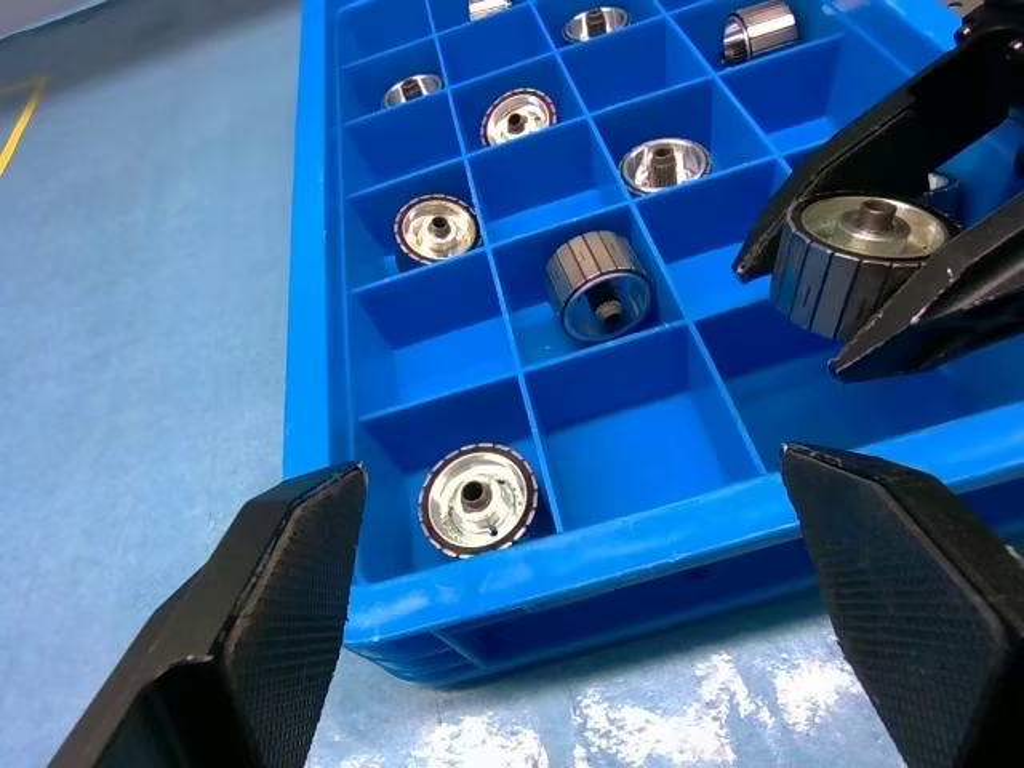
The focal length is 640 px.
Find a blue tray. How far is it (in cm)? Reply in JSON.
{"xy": [652, 431], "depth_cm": 21.7}
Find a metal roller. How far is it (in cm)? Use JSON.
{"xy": [852, 248], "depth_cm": 14.9}
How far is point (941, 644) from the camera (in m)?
0.07
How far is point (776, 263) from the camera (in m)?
0.17
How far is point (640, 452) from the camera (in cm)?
21.4
